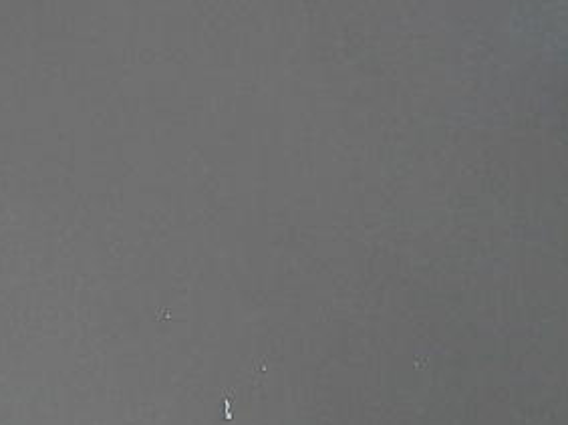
### Camera-to-spot at pixel (518, 417) range, in meters? Just the number.
0.380

### The spot at pixel (182, 133) closer than 0.1m to the lens? Write 1 for yes and 0 for no.
0

### From this vantage point, how far off is the spot at pixel (428, 407), in meters? Just the number.
0.378

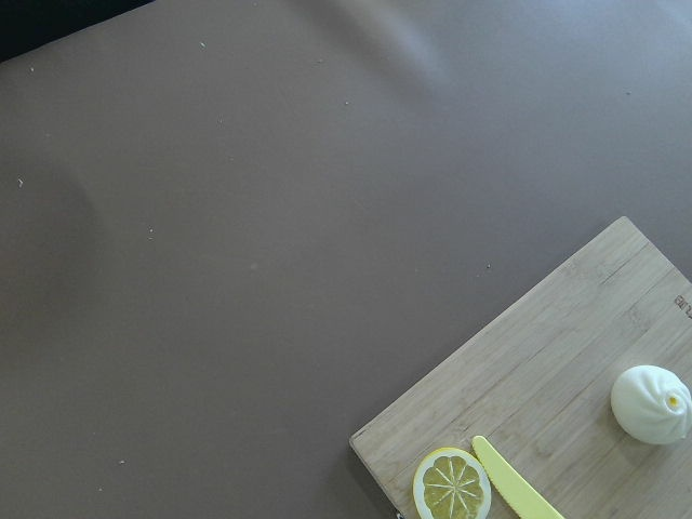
### Camera-to-spot at pixel (429, 289) range, in meters? Just the number.
0.440

### The spot at pixel (522, 83) closer than 0.29m to the lens? Write 1 for yes and 0 for no.
0

### From this vantage point, how far off is the spot at pixel (486, 228), in meters? Just the number.
0.469

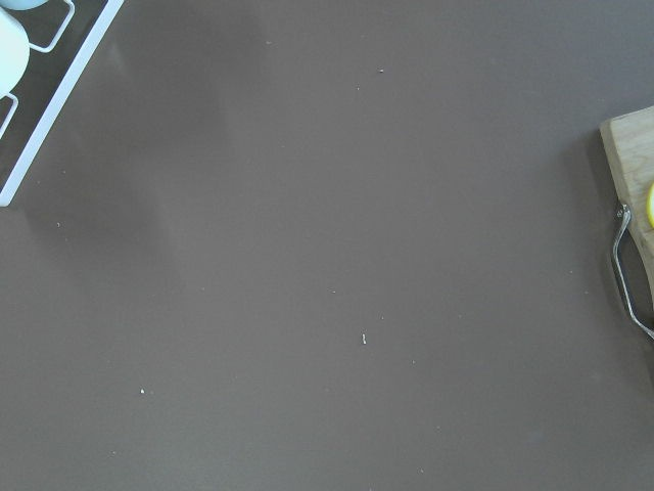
### Camera-to-spot at pixel (499, 354) range, in meters? Just the number.
0.367

### The spot at pixel (511, 17) closer than 0.21m to the lens? Write 1 for yes and 0 for no.
0

### From this vantage point, how far off is the spot at pixel (209, 299), in meters? Just the number.
0.382

